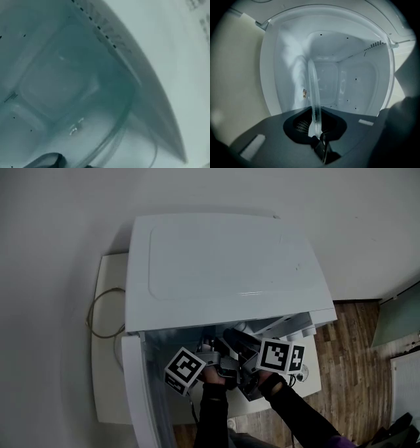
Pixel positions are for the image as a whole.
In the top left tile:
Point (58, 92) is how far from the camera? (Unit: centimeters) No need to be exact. Approximately 31 cm.
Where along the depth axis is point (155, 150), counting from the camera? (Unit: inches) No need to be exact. Depth: 4 in.
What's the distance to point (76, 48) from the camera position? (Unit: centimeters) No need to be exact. Its depth is about 28 cm.
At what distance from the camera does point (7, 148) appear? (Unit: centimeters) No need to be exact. Close to 18 cm.
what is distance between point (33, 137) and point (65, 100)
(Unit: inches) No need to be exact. Close to 6 in.
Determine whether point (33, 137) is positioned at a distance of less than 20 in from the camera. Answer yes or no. Yes
